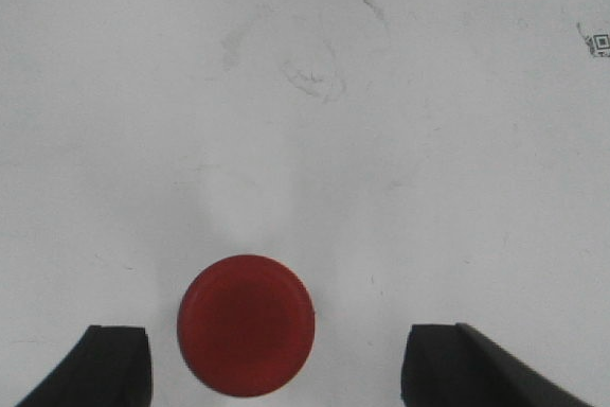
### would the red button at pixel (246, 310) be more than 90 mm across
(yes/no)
No.

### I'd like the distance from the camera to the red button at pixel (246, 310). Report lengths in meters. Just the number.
0.147

